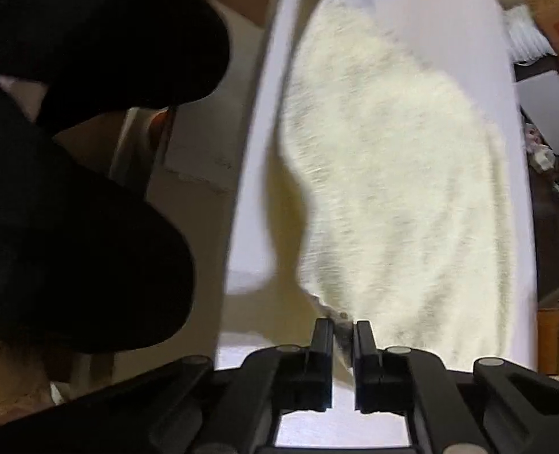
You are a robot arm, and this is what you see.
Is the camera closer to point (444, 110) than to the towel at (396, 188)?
No.
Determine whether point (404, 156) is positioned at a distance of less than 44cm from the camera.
Yes.
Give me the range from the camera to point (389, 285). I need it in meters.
~0.21m.
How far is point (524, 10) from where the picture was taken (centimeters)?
~165cm.
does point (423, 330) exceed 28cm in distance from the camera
No.
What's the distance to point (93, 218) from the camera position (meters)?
~0.29m.
